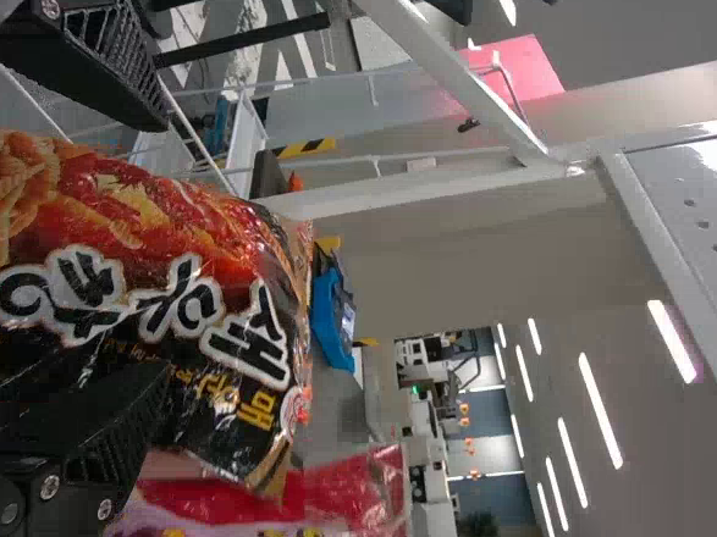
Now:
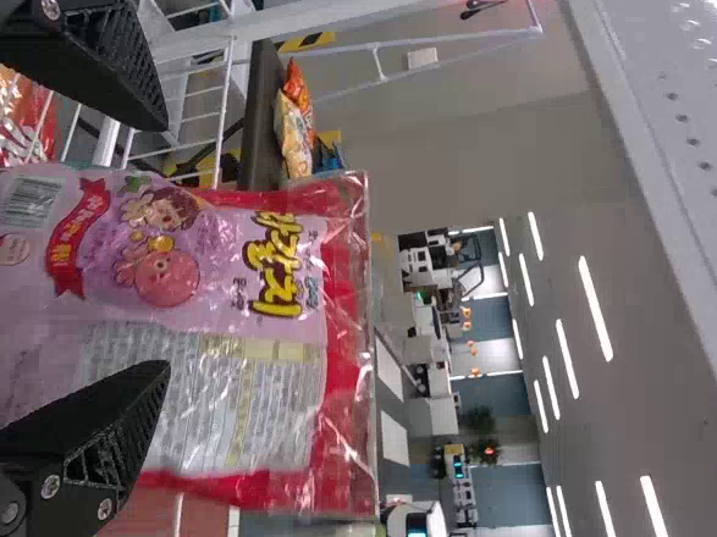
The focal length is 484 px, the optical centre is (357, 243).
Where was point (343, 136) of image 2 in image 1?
[343, 243]
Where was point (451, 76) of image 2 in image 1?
hidden
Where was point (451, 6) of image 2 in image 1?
[448, 119]
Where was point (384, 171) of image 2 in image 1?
[383, 276]
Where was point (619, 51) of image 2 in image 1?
[711, 299]
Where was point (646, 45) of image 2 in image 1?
out of view
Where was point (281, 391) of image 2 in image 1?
out of view
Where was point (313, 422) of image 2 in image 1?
out of view
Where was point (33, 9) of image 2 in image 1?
on the gripper
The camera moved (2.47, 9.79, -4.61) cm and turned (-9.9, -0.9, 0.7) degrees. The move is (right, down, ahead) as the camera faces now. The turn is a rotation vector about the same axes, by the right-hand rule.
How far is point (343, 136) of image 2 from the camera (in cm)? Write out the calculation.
In image 1: (343, 243)
Lens distortion: small
With the camera's turn undone = (343, 243) rotated by (9.9, 0.9, -0.7) degrees = (350, 159)
Disparity in y = 159 - 136 = 23 px
Pixels from centre = 159 - 243 = -84 px
Depth = (focal length * move down - pixels from centre * move ahead) / disparity = (484 * 9.79 - (-84) * (-4.61)) / 23 = (4738.36 - 387.24) / 23 = 4351.12 / 23 = 189.2 cm
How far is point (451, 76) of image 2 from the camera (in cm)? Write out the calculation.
In image 1: hidden, so can't triangulate
Estimated depth: about 181.4 cm
